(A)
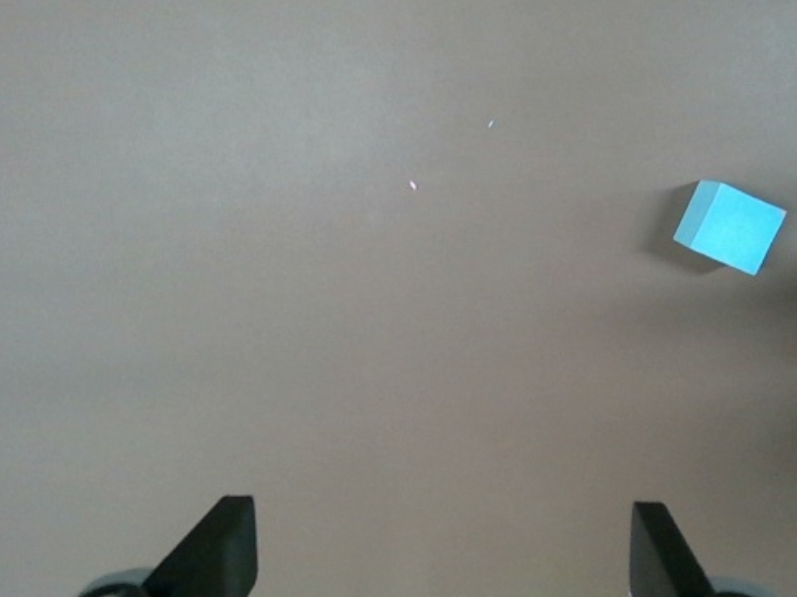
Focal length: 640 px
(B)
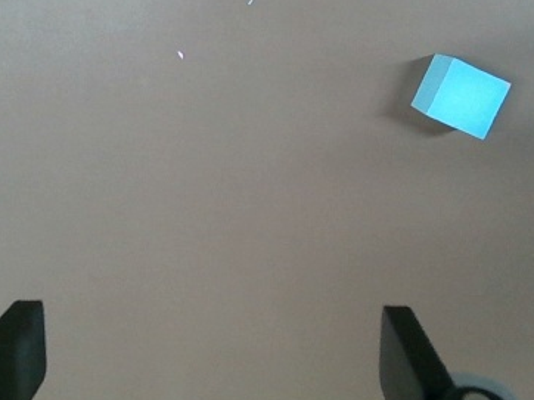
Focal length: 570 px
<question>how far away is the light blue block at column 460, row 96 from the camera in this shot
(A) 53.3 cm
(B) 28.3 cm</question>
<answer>(A)</answer>
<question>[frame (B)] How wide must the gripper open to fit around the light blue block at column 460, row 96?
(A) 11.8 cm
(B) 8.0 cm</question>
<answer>(B)</answer>
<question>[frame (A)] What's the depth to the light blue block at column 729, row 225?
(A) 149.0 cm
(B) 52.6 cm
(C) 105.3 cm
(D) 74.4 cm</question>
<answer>(B)</answer>
